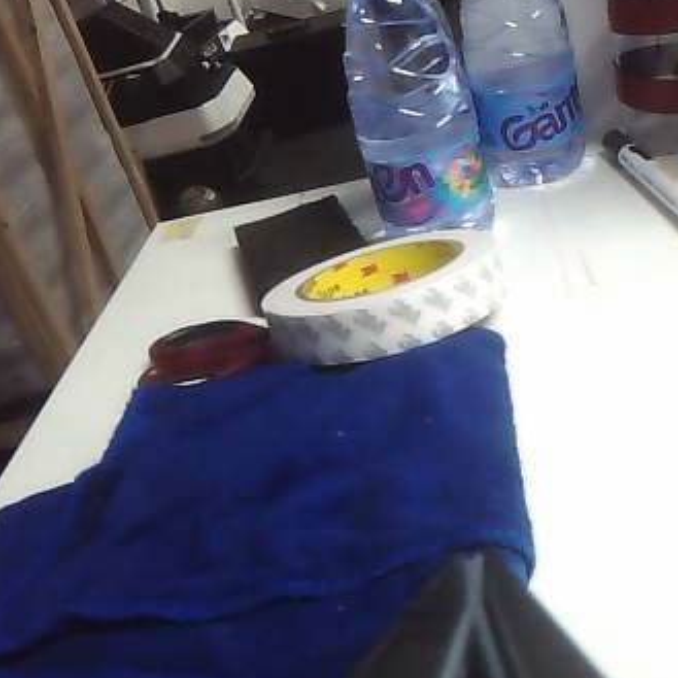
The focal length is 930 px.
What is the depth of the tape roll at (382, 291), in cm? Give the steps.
Real size ≈ 11.3 cm
Edge pixels: (273, 336), (499, 261)
Apparent size = √((499 - 273)² + (336 - 261)²) = 238 px
Distance = focal length · real size / apparent size = 930 · 11.3 / 238 = 44.2 cm
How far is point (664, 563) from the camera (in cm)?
30.1
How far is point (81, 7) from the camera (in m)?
2.967
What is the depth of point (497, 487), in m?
0.328
